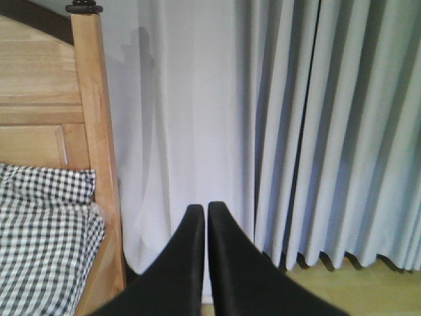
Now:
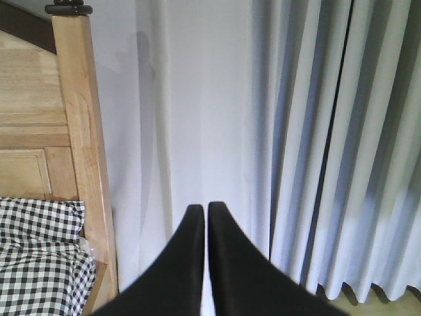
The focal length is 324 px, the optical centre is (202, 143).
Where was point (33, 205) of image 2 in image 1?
[52, 173]
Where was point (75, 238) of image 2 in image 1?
[87, 201]
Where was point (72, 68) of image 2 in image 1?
[87, 57]
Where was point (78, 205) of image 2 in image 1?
[90, 173]
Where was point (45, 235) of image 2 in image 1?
[63, 197]
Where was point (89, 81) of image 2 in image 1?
[100, 68]
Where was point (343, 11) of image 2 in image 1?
[313, 11]
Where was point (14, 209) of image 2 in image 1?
[36, 175]
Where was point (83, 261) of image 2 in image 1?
[94, 218]
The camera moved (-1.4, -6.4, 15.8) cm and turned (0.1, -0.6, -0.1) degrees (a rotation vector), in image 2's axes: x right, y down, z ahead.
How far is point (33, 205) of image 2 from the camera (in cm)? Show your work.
In image 1: (52, 173)
Lens distortion: small
Corrected for the turn = (52, 173) rotated by (-0.1, 0.6, 0.1) degrees = (56, 173)
Disparity in y = 173 − 205 = -32 px
Pixels from centre = 173 − 143 = 30 px
Depth = (focal length × move down − pixels from centre × move ahead) / disparity = (324 × (-6.4) − 30 × 15.8) / (-32) = (-2073.6 − 474) / (-32) = -2547.6 / (-32) = 79.6 cm
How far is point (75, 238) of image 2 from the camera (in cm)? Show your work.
In image 1: (87, 201)
Lens distortion: small
Corrected for the turn = (87, 201) rotated by (-0.1, 0.6, 0.1) degrees = (91, 201)
Disparity in y = 201 − 238 = -37 px
Pixels from centre = 201 − 143 = 58 px
Depth = (focal length × move down − pixels from centre × move ahead) / disparity = (324 × (-6.4) − 58 × 15.8) / (-37) = (-2073.6 − 916.4) / (-37) = -2990 / (-37) = 80.8 cm
